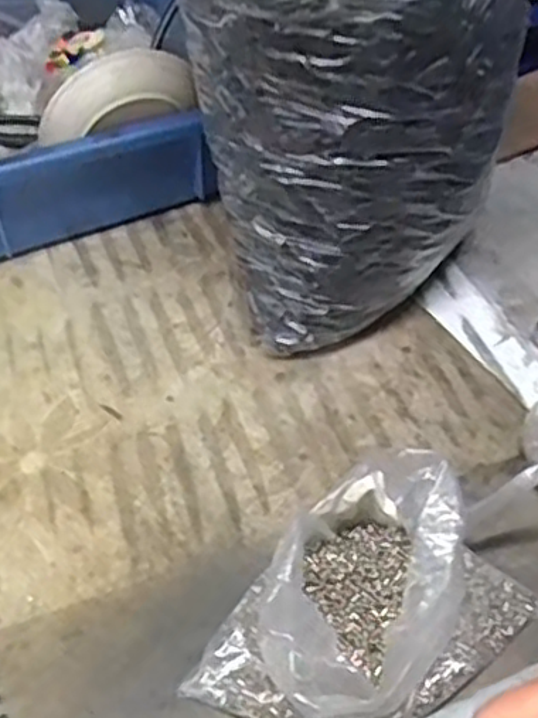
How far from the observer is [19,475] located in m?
0.467

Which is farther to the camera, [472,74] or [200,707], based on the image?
[472,74]

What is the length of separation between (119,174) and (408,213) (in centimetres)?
21.7

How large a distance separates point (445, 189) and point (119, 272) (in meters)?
0.231

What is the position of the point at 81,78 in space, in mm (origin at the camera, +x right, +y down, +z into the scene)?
(-117, -172, 545)

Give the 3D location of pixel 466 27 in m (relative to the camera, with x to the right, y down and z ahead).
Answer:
(0.094, -0.155, 0.418)

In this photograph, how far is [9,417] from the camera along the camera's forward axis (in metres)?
0.498

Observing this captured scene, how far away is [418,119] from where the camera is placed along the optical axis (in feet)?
1.458

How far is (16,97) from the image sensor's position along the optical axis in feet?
2.101

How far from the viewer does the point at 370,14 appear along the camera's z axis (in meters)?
0.409

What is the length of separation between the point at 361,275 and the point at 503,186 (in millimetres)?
220

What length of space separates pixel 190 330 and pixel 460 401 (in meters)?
0.178

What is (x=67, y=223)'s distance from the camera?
2.000 ft

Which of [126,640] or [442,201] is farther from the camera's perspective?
[442,201]

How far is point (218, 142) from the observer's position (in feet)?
1.612

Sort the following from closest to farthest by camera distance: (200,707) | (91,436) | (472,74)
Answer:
(200,707) < (472,74) < (91,436)

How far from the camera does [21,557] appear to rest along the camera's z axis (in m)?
0.428

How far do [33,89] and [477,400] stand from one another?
399mm

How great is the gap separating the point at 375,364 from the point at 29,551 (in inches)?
9.26

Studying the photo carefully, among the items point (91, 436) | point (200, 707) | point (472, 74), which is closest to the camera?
point (200, 707)

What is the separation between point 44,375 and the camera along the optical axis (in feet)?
1.706

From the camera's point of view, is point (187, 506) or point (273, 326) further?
point (273, 326)

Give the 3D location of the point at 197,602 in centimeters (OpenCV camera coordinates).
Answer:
(-3.6, 12.2, 40.6)
